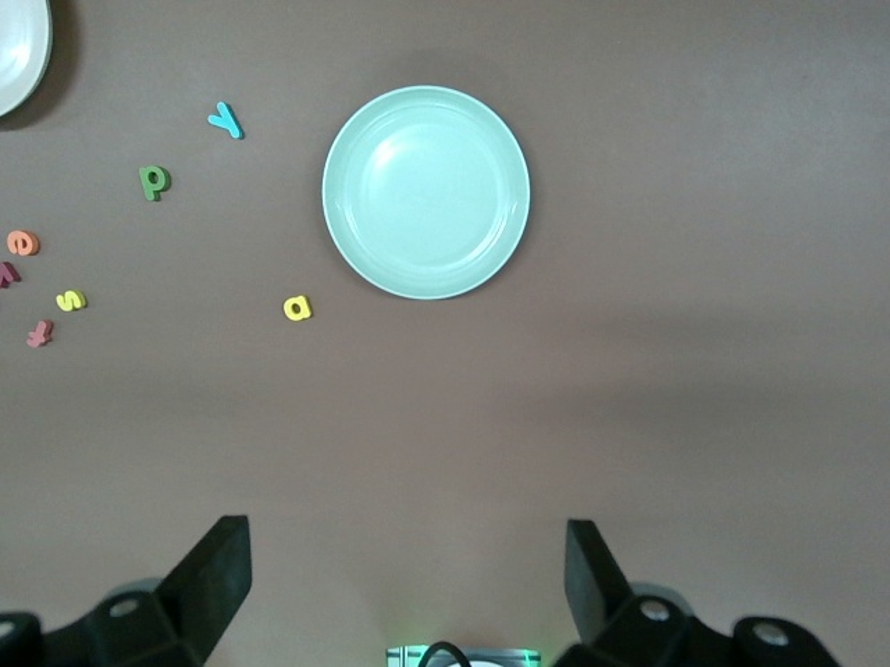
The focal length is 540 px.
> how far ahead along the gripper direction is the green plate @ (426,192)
about 38.9 centimetres
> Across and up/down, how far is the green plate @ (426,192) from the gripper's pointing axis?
left: 0.8 centimetres / up: 15.7 centimetres
